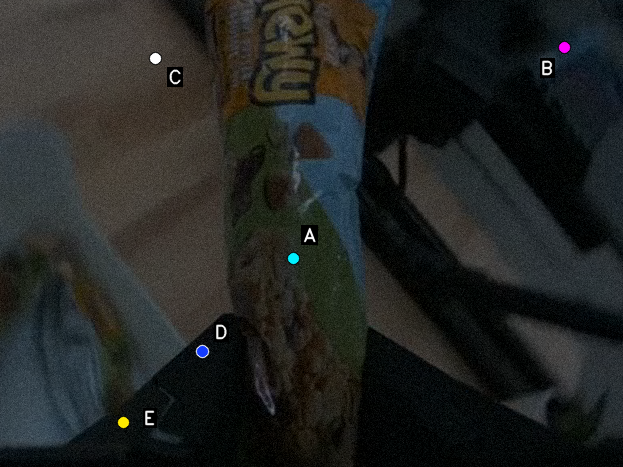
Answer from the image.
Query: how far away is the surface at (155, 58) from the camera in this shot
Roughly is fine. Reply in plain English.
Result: Roughly 17 inches.
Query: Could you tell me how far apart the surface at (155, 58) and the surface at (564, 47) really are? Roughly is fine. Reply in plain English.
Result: The distance is about 24 inches.
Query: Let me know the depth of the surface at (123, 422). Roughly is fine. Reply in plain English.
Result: Close to 2 inches.
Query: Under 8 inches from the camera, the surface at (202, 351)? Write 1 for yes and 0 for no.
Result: 1
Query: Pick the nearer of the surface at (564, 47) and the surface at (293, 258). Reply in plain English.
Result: The surface at (293, 258), it seems.
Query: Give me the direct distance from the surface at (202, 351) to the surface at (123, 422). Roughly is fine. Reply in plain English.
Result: roughly 1 inch
